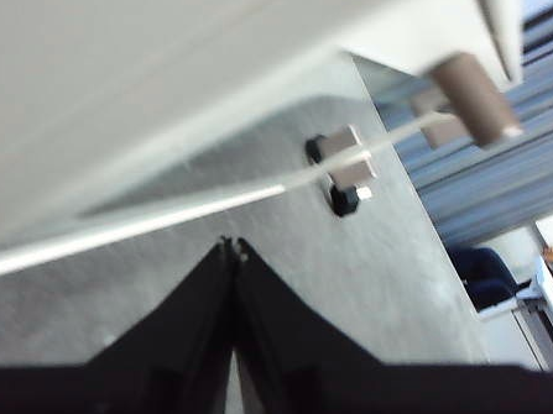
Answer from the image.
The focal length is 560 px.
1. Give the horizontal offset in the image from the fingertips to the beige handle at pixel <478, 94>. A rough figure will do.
Lining my fingers up with the beige handle at pixel <478, 94> takes a sideways move of 7 centimetres to the right.
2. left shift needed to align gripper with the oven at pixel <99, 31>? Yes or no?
Yes
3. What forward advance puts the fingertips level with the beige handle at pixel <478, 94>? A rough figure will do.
In the gripper's forward direction, the gap from the tips to the beige handle at pixel <478, 94> measures 6 centimetres.
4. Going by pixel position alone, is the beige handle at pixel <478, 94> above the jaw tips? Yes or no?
Yes.
